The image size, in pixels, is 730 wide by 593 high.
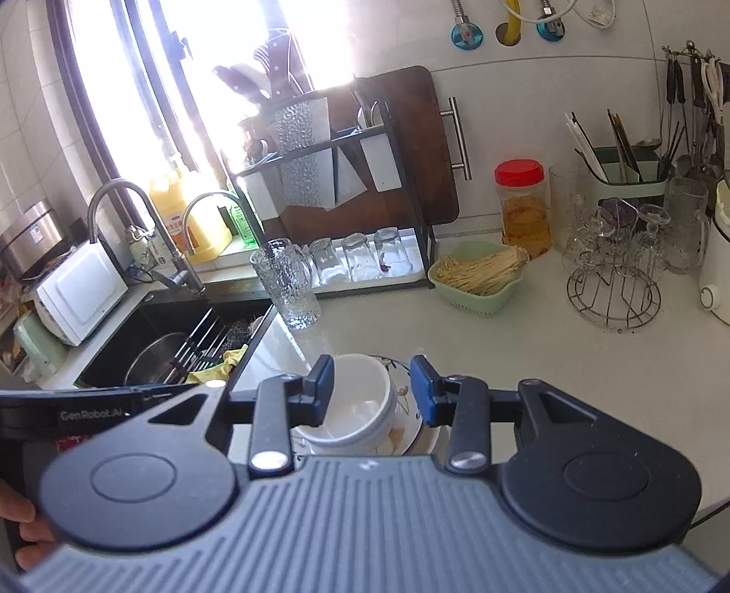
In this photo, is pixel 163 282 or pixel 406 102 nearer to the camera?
pixel 406 102

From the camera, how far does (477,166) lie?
0.603m

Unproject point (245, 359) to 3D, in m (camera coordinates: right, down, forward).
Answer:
(-0.232, 0.149, 0.588)

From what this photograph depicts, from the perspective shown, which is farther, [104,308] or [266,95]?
[104,308]

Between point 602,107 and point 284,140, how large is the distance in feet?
1.905

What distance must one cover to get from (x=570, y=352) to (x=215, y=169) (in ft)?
3.234

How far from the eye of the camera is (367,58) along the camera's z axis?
531mm

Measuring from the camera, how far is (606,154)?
1.593 ft

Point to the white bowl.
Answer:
(361, 402)

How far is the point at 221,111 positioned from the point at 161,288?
0.633m

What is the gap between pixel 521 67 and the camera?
467 mm

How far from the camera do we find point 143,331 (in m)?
0.977

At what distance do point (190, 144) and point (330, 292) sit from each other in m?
0.646

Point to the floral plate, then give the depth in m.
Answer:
(404,411), 0.377 m

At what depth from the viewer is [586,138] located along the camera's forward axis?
1.403 feet

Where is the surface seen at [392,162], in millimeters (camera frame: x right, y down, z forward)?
(33, -176, 485)

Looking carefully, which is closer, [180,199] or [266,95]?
[266,95]

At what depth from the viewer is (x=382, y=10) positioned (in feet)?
1.526

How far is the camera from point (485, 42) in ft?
1.507
